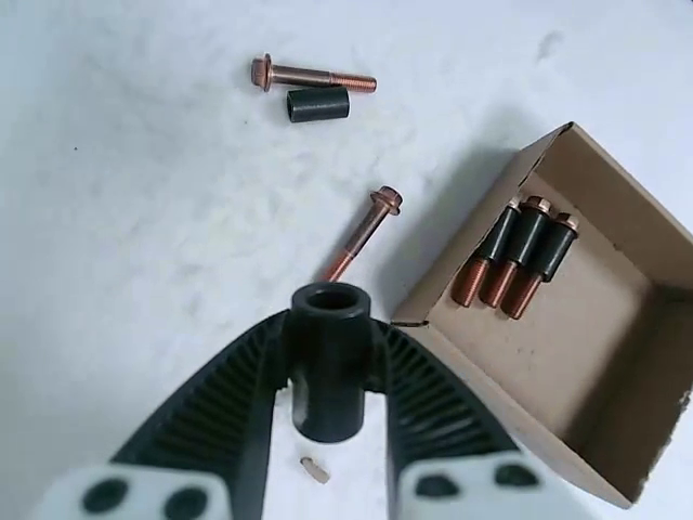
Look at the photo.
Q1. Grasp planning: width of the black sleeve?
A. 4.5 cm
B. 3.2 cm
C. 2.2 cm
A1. C.

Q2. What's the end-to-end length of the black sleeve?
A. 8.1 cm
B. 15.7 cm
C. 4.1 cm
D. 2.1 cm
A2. C.

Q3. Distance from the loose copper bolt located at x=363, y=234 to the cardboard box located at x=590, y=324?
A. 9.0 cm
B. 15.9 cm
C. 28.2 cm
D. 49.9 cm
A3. B.

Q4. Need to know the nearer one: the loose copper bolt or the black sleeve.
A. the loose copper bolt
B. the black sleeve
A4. B.

